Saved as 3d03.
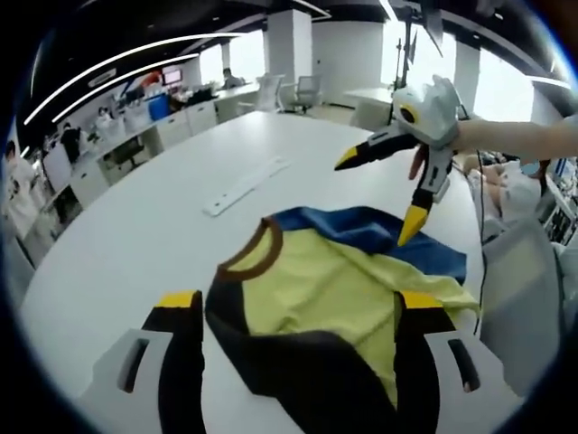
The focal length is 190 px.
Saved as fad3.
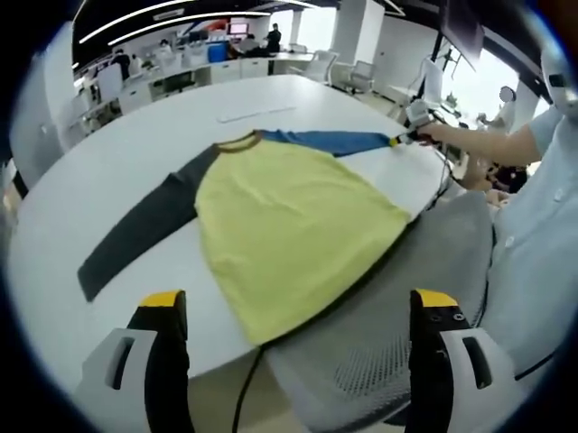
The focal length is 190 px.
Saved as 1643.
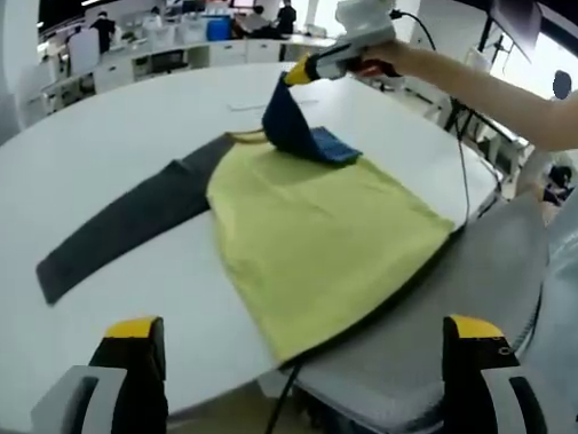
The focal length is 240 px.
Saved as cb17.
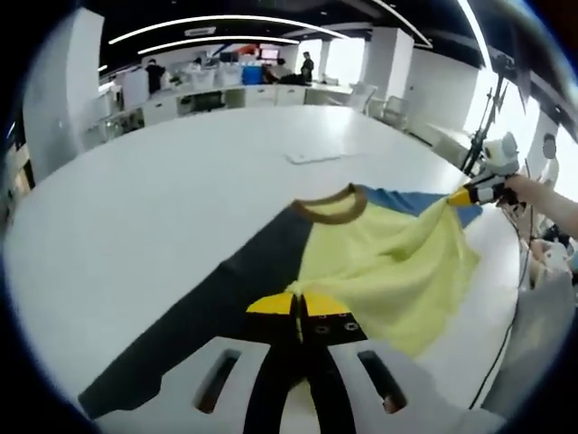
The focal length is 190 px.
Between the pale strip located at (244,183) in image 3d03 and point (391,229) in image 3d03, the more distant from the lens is the pale strip located at (244,183) in image 3d03.
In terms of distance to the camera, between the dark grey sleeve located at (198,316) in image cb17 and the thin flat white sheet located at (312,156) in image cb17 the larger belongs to the thin flat white sheet.
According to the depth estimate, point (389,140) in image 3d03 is 0.237 meters from the camera.
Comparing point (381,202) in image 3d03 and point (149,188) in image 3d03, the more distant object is point (149,188) in image 3d03.
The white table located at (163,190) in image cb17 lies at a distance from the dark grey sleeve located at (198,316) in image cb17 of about 0.250 meters.
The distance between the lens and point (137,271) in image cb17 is 0.169 meters.
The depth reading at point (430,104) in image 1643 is 3.956 meters.
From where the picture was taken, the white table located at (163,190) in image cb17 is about 0.291 meters away.
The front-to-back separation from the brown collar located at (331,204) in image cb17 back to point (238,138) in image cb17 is 0.183 meters.
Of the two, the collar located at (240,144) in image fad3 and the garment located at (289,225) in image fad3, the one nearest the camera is the garment.
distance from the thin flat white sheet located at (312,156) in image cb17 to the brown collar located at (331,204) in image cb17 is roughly 0.179 meters
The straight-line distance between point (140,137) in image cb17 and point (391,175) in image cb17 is 0.848 meters.
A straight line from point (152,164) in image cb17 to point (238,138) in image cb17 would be 0.243 meters long.
